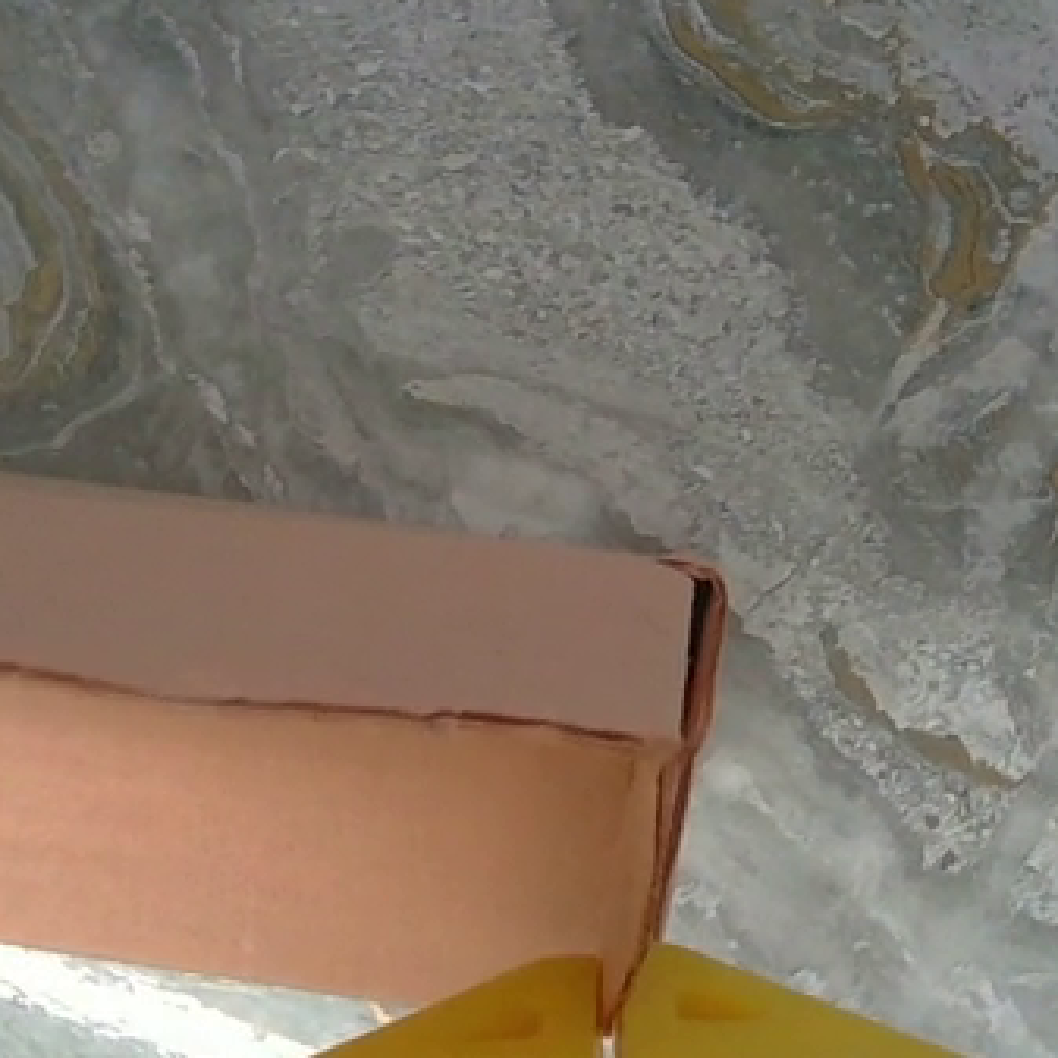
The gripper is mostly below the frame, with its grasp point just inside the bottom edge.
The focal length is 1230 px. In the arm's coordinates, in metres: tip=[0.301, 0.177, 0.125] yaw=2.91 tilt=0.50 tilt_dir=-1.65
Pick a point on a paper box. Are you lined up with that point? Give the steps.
Paper box: at (224, 739)
Going straight down, the gripper lands at: (661, 794)
Offset right in the picture ~ -0.036 m
Offset up in the picture ~ 0.020 m
Picture right, in the arm's axes = (cos(yaw), sin(yaw)) = (cos(2.91), sin(2.91)) = (-0.973, 0.230)
Picture up, in the arm's axes = (-sin(yaw), cos(yaw)) = (-0.230, -0.973)
Move = offset right * picture right + offset up * picture up = -0.036 * (-0.973, 0.230) + 0.020 * (-0.230, -0.973) = (0.030, -0.028) m
New position = tip + move = (0.301, 0.177) + (0.030, -0.028) = (0.331, 0.149) m
Distance to move = sqrt(0.030**2 + (-0.028)**2) = 0.041 m
Lined up (within 0.02 m)? 0.041 >= 0.02, so no
